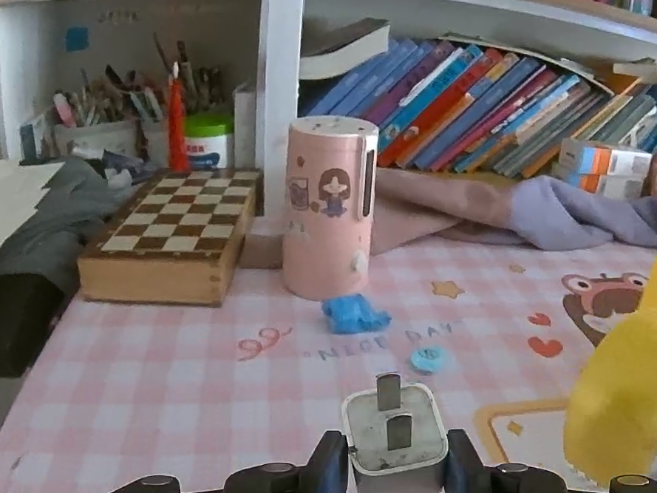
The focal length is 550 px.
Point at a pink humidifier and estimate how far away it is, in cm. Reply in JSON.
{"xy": [329, 152], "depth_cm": 45.8}
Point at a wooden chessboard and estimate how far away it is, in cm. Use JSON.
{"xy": [174, 245], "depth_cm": 49.4}
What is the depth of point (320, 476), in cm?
10.3
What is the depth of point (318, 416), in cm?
39.6
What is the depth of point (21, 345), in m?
0.415
